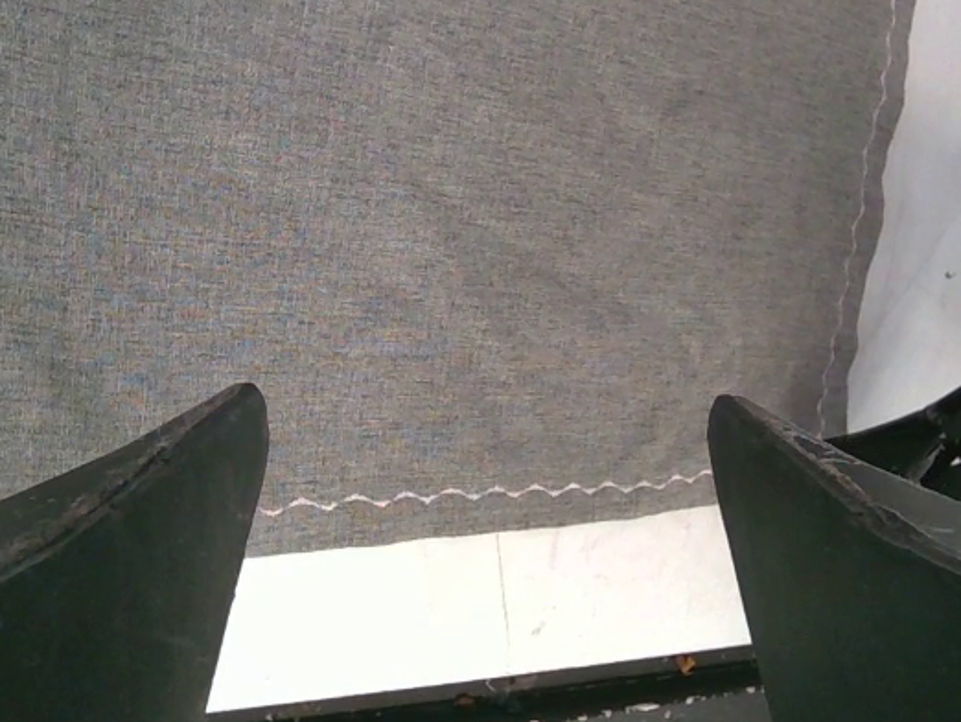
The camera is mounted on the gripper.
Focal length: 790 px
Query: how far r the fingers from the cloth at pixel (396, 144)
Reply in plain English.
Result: Right now, the cloth at pixel (396, 144) is 7.6 inches from the gripper tips.
